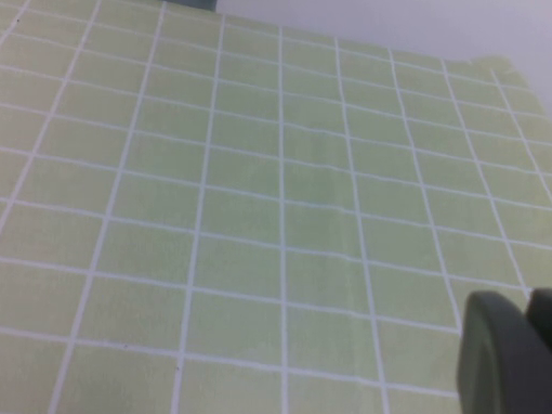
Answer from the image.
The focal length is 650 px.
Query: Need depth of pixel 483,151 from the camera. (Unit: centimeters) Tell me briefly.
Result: Maybe 53.4 centimetres.
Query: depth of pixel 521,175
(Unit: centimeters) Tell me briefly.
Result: Maybe 52.1 centimetres.
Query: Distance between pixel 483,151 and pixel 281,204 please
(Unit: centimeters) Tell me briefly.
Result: About 20.8 centimetres.
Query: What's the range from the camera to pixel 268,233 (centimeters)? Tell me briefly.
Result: About 39.0 centimetres from the camera.
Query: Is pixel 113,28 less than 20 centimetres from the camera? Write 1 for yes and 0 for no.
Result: 0
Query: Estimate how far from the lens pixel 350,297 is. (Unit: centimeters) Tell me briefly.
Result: I'd say 36.9 centimetres.
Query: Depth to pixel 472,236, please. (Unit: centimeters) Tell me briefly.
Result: Roughly 44.3 centimetres from the viewpoint.
